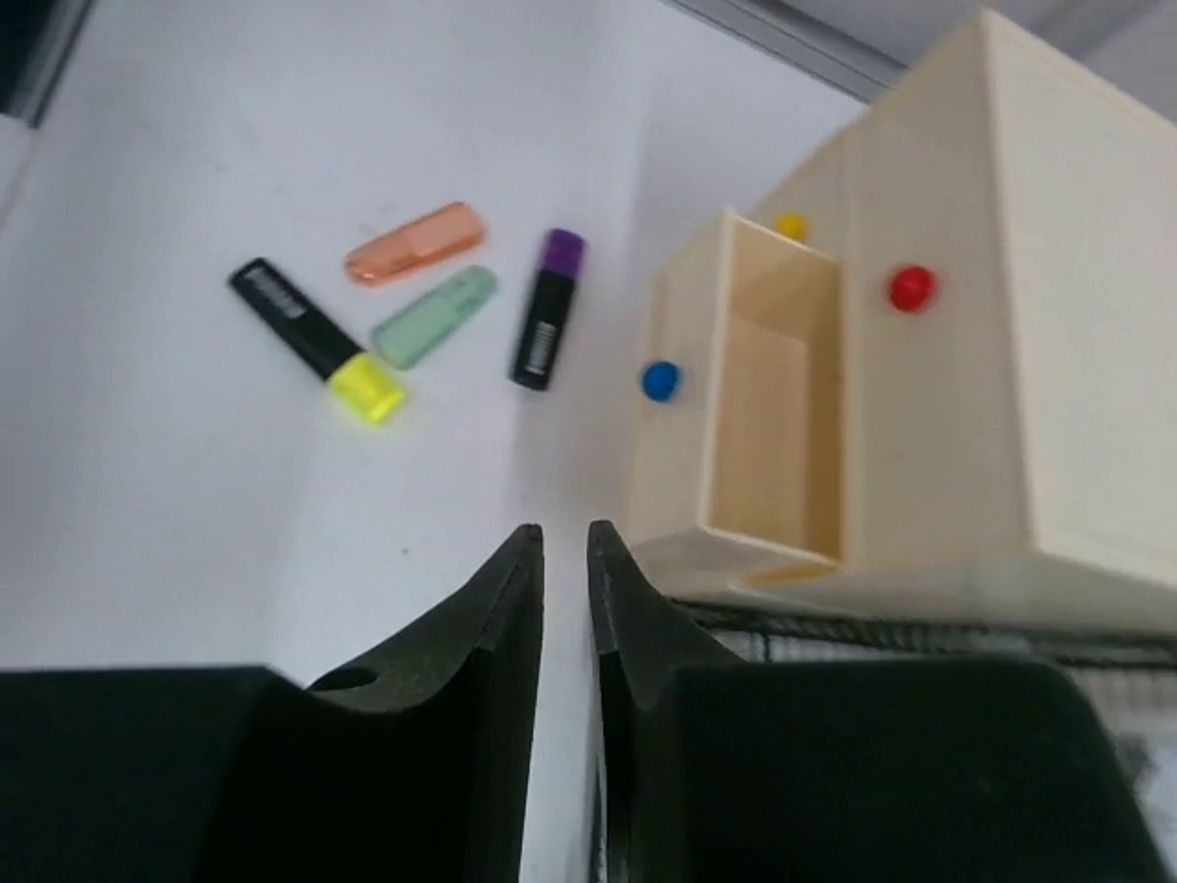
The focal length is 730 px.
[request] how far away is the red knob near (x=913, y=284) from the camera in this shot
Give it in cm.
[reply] 28.3 centimetres
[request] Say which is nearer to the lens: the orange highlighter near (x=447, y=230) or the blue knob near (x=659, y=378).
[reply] The blue knob
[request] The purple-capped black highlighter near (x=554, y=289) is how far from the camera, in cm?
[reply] 43.7 centimetres
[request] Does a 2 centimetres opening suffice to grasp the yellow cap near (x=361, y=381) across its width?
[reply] No
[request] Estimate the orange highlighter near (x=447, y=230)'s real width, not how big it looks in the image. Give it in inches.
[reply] 1.0 inches
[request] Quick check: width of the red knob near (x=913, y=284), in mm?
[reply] 17 millimetres
